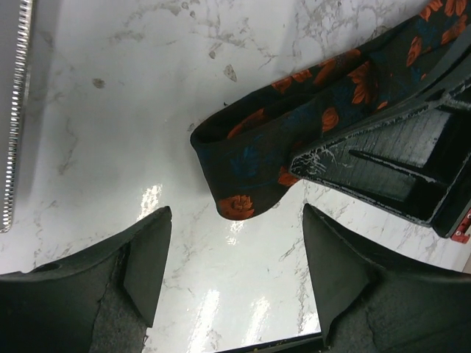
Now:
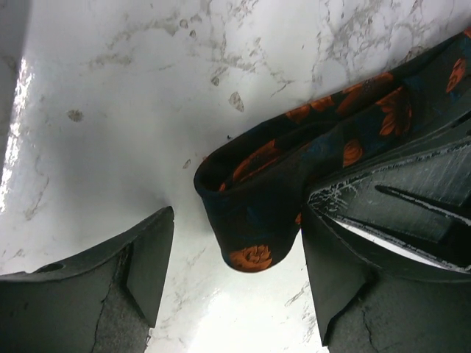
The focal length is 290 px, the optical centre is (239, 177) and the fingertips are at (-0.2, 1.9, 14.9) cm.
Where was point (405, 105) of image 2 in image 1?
[372, 77]
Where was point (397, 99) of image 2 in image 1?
[365, 72]
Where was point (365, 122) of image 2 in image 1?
[339, 90]
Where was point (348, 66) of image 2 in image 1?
[323, 43]
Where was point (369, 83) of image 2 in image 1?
[341, 58]
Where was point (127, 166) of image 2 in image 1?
[141, 128]
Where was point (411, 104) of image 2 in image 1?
[377, 76]
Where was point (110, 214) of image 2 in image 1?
[127, 171]
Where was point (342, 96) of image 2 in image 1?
[318, 69]
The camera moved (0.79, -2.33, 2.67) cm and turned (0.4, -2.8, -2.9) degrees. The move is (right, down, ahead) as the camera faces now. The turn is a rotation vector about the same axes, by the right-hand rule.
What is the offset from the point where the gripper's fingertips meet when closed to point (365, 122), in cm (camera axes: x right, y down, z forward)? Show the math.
Match in image 1: (339, 90)
Lens distortion: small
Corrected for the turn = (339, 90) rotated by (-0.4, 2.8, 2.9) degrees = (359, 96)
Parallax in y = 96 - 122 = -26 px
Pixels from centre = 96 - 177 = -81 px
Depth = (focal length · move down - pixels from centre · move ahead) / parallax = (290 · (-2.33) - (-81) · 2.67) / (-26) = (-675.7 - (-216.27)) / (-26) = -459.43 / (-26) = 17.7 cm
Right of the camera = (x - centre x) · depth / focal length = (365 - 239) · 17.7 / 290 = 7.7 cm
Down from the camera = (y - centre y) · depth / focal length = (122 - 177) · 17.7 / 290 = -3.4 cm
Offset = (right, down, depth) - fingertips = (7.7, -3.4, 17.7) - (-0.2, 1.9, 14.9) = (7.9, -5.3, 2.8) cm
Would the fingertips close on that exact spot? no
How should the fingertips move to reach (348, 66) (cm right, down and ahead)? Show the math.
Match in image 1: (323, 43)
Lens distortion: small
Corrected for the turn = (323, 43) rotated by (-0.4, 2.8, 2.9) degrees = (345, 48)
Parallax in y = 48 - 66 = -18 px
Pixels from centre = 48 - 177 = -129 px
Depth = (focal length · move down - pixels from centre · move ahead) / parallax = (290 · (-2.33) - (-129) · 2.67) / (-18) = (-675.7 - (-344.43)) / (-18) = -331.27 / (-18) = 18.4 cm
Right of the camera = (x - centre x) · depth / focal length = (348 - 239) · 18.4 / 290 = 6.9 cm
Down from the camera = (y - centre y) · depth / focal length = (66 - 177) · 18.4 / 290 = -7.0 cm
Offset = (right, down, depth) - fingertips = (6.9, -7.0, 18.4) - (-0.2, 1.9, 14.9) = (7.1, -8.9, 3.5) cm
Would the fingertips close on that exact spot? no
